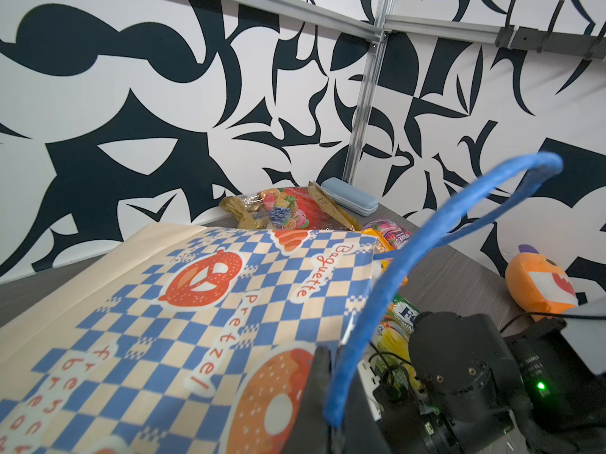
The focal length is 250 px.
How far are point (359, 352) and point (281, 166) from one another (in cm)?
67.1

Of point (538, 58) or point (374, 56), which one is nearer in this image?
point (538, 58)

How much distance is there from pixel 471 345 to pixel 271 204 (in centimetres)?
46.2

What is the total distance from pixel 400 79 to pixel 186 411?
802 millimetres

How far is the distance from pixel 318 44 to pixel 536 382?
68.6cm

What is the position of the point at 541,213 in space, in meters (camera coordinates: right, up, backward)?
(0.543, 0.028, -0.519)

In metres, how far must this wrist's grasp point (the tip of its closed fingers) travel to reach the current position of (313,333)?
0.02

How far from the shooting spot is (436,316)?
7.93 inches

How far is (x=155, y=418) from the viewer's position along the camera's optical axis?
0.11 m

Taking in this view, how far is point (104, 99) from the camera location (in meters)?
0.42

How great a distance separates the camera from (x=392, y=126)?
0.74 meters

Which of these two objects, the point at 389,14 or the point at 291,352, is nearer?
the point at 291,352

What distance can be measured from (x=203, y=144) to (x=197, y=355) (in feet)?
1.62

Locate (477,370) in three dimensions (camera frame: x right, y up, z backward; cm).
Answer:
(11.9, -9.2, -16.4)

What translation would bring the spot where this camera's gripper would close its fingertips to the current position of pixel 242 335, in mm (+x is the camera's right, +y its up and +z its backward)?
(-39, -2, -36)

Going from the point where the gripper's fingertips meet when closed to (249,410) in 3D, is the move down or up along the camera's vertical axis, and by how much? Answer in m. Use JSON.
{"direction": "down", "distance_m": 0.017}

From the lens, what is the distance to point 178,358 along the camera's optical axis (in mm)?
132

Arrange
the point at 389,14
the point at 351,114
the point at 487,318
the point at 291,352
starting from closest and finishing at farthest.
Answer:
1. the point at 291,352
2. the point at 487,318
3. the point at 389,14
4. the point at 351,114

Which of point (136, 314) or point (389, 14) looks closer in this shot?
point (136, 314)

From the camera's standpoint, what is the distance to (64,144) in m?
0.42

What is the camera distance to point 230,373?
0.12m

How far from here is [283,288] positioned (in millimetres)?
148

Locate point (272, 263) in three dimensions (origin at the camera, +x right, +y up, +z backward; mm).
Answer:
(-18, -22, -171)

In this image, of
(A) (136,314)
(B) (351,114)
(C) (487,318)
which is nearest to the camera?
(A) (136,314)

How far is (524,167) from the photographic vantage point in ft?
0.20

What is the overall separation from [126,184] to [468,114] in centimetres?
75.2

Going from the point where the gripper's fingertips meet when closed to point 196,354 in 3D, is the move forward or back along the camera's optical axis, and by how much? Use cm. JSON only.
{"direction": "forward", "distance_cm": 3.6}
